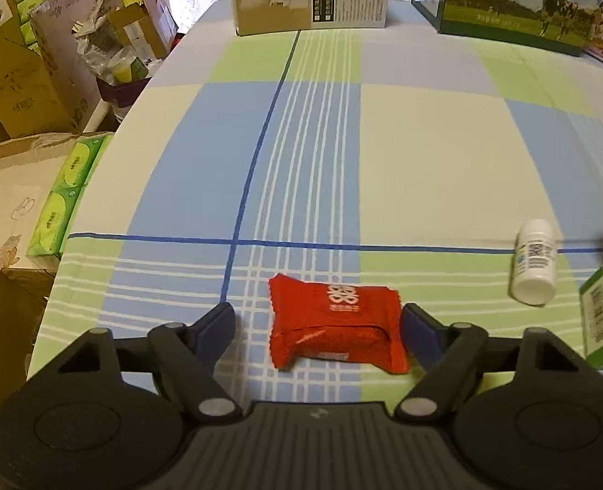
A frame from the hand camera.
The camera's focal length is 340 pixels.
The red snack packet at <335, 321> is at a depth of 14.7 cm.
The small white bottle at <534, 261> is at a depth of 15.7 cm.
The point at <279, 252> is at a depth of 19.4 cm.
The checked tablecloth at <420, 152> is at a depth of 23.3 cm.
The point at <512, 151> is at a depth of 23.3 cm.
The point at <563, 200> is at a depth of 20.5 cm.
